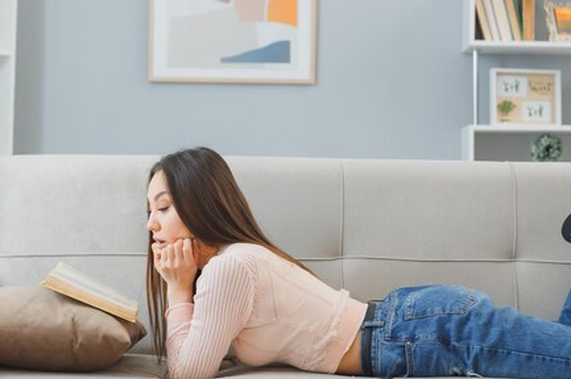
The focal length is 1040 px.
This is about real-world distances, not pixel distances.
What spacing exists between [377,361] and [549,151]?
221 cm

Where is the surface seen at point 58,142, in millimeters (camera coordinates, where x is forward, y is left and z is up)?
(4211, 911, 189)

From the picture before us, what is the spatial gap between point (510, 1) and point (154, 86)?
1443 millimetres

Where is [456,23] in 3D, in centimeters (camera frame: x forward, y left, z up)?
(417, -69, 67)

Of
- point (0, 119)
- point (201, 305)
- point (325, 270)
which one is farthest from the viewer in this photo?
point (0, 119)

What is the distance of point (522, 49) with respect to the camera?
4.00m

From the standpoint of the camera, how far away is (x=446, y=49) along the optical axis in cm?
417

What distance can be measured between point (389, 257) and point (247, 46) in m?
2.00

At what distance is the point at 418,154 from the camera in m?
4.17

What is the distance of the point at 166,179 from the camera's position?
6.83ft

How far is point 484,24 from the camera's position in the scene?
13.0 ft

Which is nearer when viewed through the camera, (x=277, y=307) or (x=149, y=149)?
(x=277, y=307)

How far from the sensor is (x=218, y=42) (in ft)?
13.7

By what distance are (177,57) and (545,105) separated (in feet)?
4.85

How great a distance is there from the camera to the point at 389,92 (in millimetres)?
4178

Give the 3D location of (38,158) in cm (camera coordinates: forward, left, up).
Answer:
(242, 57, 7)

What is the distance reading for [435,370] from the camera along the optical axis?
2.00 m

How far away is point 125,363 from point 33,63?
2361 mm

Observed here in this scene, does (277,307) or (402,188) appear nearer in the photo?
(277,307)

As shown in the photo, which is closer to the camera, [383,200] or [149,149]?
[383,200]

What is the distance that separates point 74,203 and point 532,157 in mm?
2264

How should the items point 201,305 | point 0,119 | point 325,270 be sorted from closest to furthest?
point 201,305 → point 325,270 → point 0,119

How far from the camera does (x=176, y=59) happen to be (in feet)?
13.7
